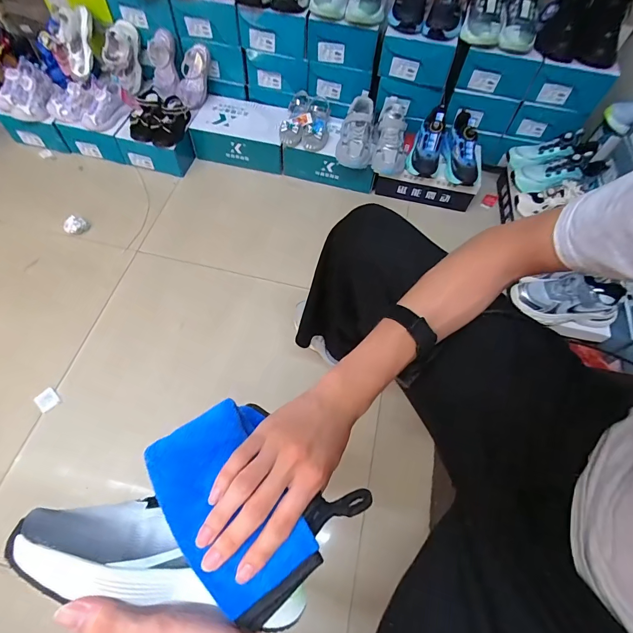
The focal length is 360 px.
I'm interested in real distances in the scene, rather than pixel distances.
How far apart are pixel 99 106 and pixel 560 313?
1525 mm

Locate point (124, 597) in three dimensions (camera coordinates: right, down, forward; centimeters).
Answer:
(-13.8, 20.2, 26.1)

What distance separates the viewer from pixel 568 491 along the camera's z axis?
40.8 centimetres

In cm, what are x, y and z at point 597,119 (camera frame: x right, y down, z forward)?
(82.8, -58.1, 106.9)

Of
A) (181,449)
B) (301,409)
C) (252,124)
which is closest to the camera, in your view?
(181,449)

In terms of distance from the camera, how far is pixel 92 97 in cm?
121.5

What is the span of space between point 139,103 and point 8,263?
65.7 cm

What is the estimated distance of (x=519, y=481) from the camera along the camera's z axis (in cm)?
42.2

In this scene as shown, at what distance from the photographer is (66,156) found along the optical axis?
1.31 m

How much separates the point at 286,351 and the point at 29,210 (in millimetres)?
992

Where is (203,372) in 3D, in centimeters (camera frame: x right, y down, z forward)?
(-30.8, 15.4, 98.8)

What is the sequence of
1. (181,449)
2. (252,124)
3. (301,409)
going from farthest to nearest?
(252,124)
(301,409)
(181,449)

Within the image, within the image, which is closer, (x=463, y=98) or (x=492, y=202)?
(x=463, y=98)

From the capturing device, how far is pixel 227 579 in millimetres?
279

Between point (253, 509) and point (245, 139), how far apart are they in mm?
1216

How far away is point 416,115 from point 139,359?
1.14 metres

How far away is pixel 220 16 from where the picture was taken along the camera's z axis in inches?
44.89

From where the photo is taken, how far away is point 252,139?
1.22 metres

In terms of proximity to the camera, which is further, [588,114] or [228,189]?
[228,189]

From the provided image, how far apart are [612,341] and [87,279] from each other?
4.698 feet

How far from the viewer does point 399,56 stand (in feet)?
3.47

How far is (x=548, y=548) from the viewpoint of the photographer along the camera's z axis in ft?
1.27
